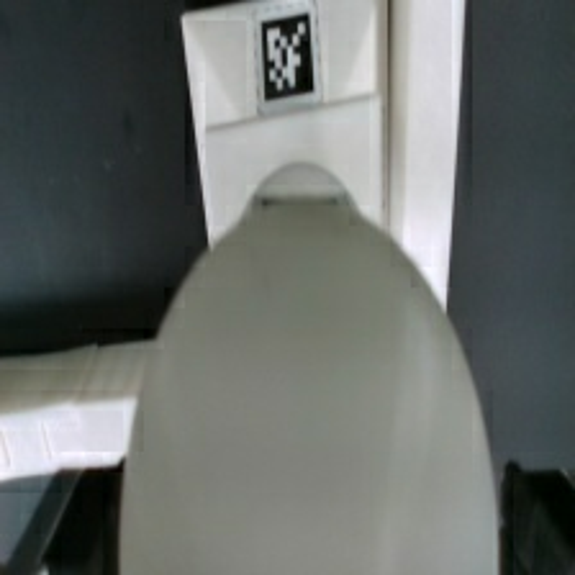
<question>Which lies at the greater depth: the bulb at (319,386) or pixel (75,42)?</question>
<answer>The farther one is pixel (75,42).</answer>
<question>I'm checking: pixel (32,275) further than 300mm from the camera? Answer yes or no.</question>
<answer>No.</answer>
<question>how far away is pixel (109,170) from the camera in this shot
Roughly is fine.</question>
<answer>Depth: 19cm.</answer>
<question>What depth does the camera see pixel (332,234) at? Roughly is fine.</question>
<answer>Depth: 7cm.</answer>
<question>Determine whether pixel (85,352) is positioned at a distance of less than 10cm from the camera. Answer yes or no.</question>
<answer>No.</answer>
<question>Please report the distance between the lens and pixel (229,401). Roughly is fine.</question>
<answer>6cm from the camera.</answer>
